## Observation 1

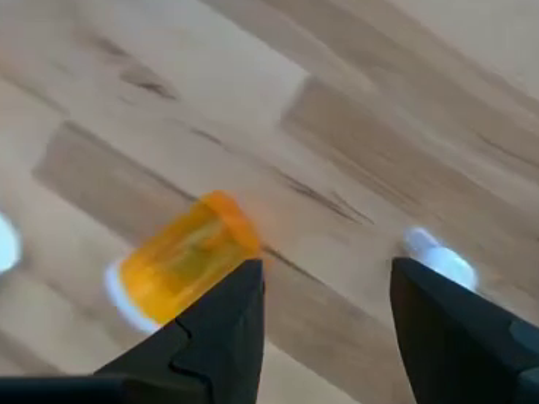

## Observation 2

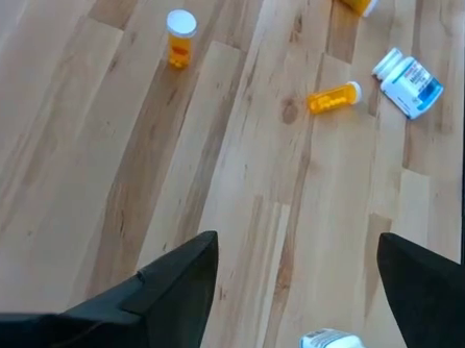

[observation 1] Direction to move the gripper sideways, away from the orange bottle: right.
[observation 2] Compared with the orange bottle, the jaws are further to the left in the image.
